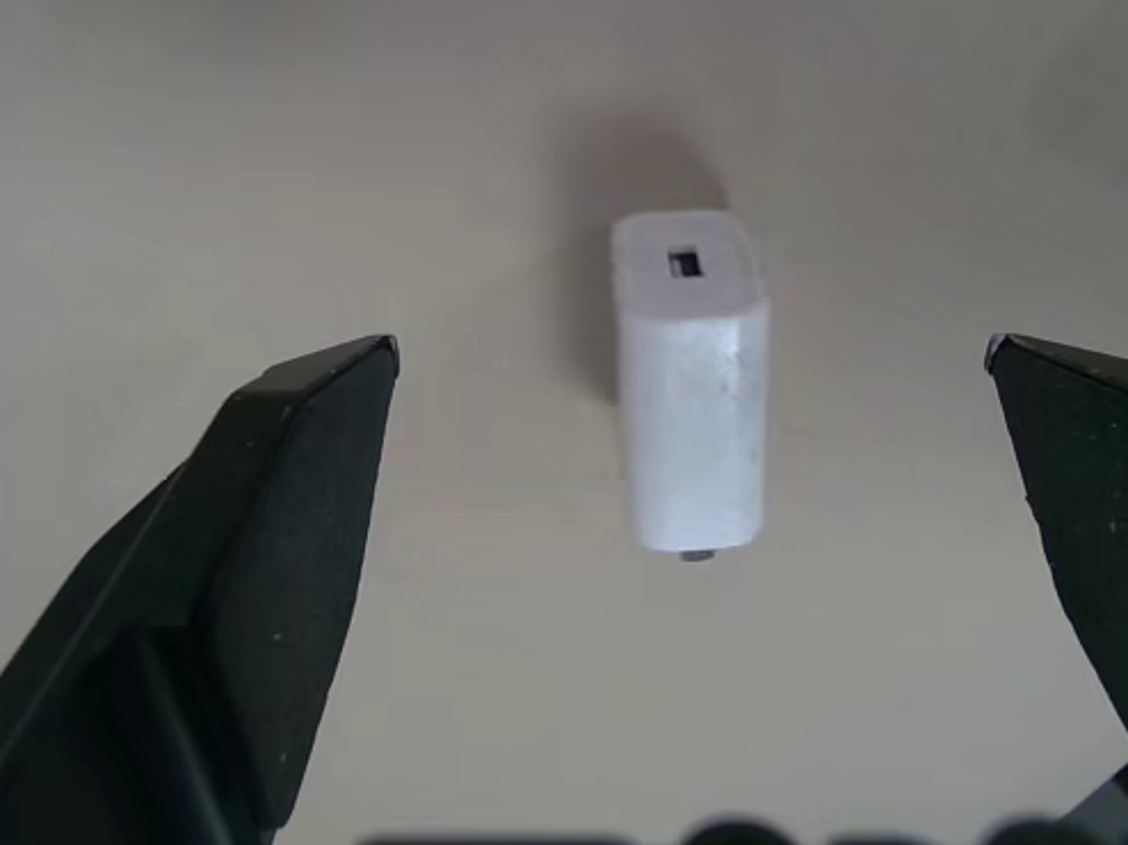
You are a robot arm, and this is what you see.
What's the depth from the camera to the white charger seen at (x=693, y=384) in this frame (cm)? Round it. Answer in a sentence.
Relative to the camera, the white charger seen at (x=693, y=384) sits at a depth of 13 cm.
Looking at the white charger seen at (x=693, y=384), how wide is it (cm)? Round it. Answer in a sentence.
The span of the white charger seen at (x=693, y=384) from edge to edge is 2 cm.
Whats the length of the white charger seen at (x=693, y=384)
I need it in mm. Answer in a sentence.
Measured along its longest side, the white charger seen at (x=693, y=384) is about 55 mm.
